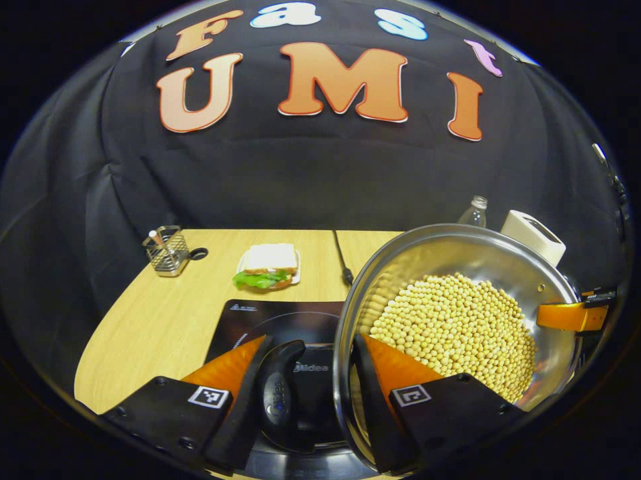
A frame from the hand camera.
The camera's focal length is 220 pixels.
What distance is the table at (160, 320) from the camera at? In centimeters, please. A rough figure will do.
31 cm
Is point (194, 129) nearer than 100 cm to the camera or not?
yes
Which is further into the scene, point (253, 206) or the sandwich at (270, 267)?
point (253, 206)
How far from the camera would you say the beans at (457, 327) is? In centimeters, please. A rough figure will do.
16 cm
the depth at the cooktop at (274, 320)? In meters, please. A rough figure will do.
0.30 m
